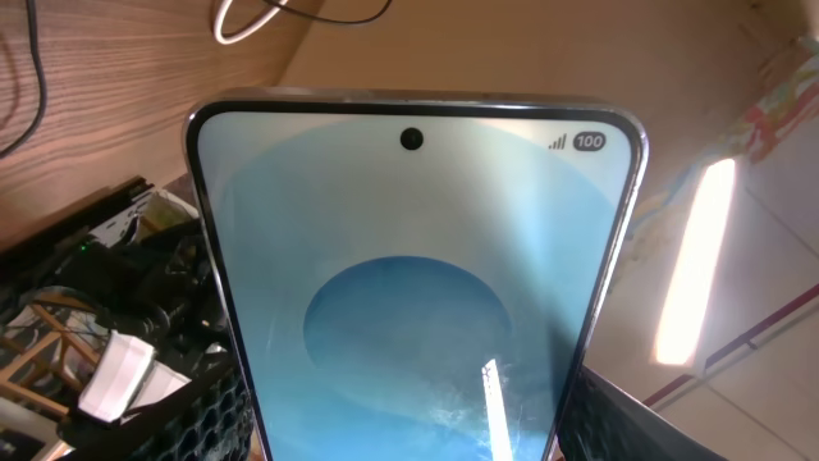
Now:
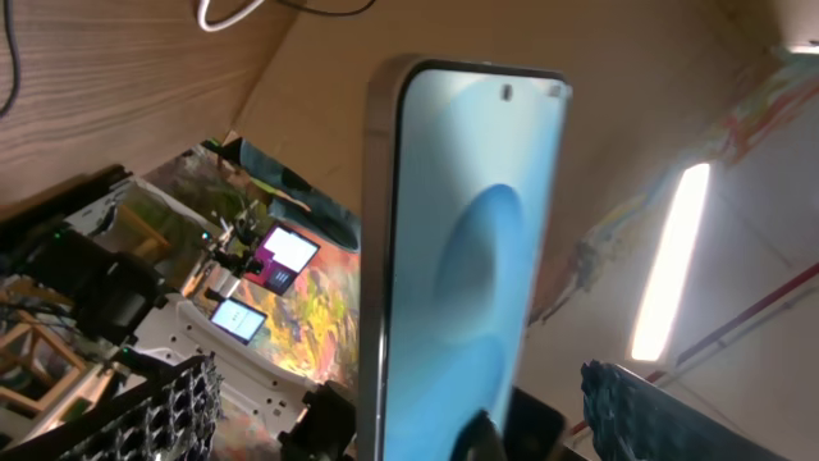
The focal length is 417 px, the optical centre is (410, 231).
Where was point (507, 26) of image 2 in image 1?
[520, 26]
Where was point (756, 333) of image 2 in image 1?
[790, 334]
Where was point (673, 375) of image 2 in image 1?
[701, 379]
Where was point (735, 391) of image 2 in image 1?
[769, 394]
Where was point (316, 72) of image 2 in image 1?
[331, 79]
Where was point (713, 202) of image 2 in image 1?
[739, 199]
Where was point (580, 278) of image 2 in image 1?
hidden
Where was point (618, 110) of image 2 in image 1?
[637, 108]
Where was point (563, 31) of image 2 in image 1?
[578, 29]
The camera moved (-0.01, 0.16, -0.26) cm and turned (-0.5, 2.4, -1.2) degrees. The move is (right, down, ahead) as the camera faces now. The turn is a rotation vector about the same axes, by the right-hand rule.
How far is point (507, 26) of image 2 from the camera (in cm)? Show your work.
In image 1: (520, 26)
Lens distortion: small
Corrected for the turn = (520, 26) rotated by (0.5, -2.4, 1.2) degrees = (506, 26)
Disparity in x = 506 - 507 = -1 px, too small to triangulate
Depth: about 77.3 cm
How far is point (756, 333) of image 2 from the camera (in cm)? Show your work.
In image 1: (790, 334)
Lens distortion: small
Corrected for the turn = (790, 334) rotated by (0.5, -2.4, 1.2) degrees = (756, 334)
Disparity in y = 334 - 333 = 1 px, too small to triangulate
Depth: about 217.3 cm
